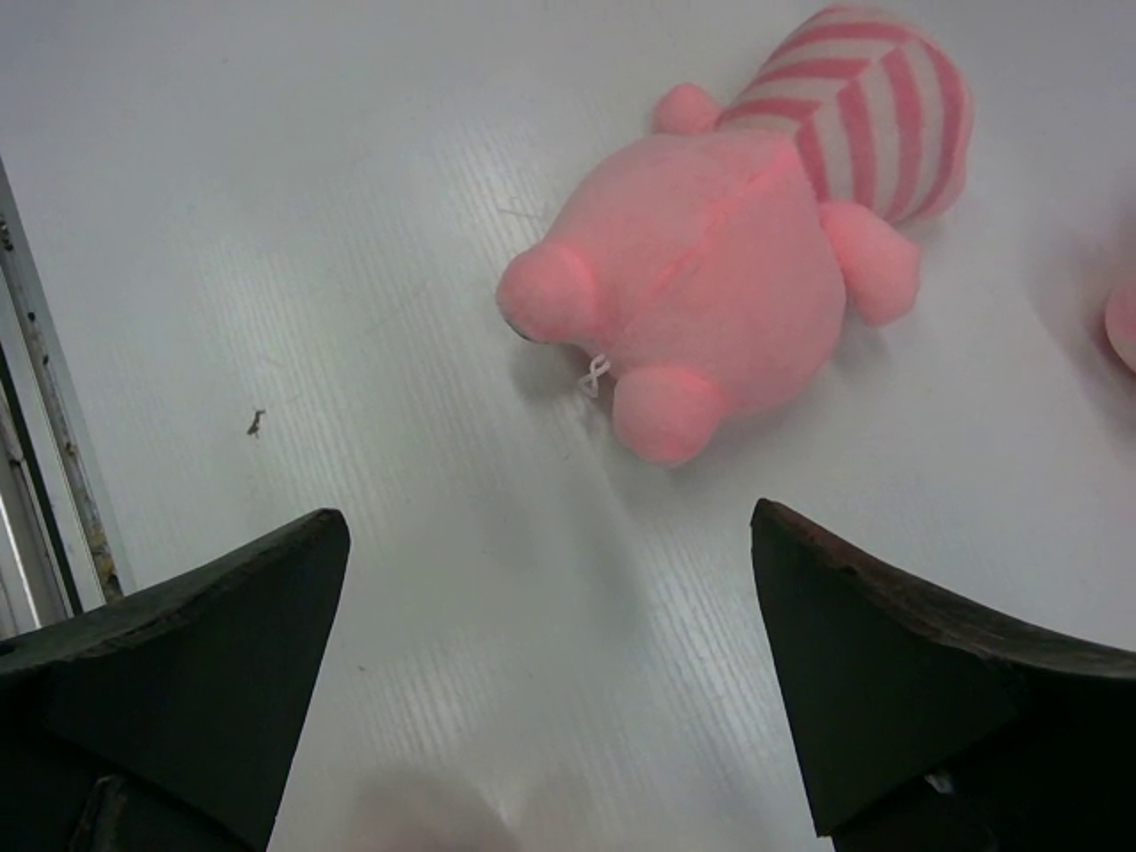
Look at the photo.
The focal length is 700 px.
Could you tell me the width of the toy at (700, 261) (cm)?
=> 16.7 cm
